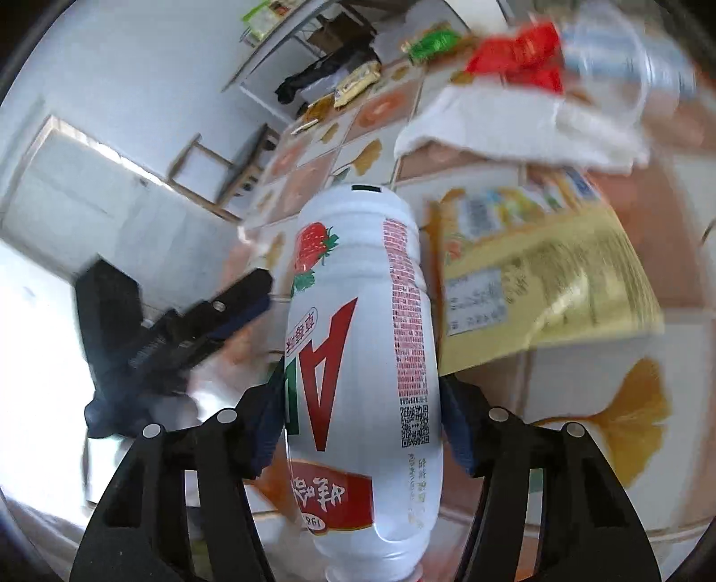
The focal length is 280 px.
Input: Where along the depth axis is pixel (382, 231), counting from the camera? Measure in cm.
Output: 11.5
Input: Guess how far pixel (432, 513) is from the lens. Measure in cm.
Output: 7.8
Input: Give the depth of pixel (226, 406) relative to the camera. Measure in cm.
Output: 24.2
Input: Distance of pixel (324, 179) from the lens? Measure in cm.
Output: 27.6
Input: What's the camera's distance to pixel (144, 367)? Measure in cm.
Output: 11.6
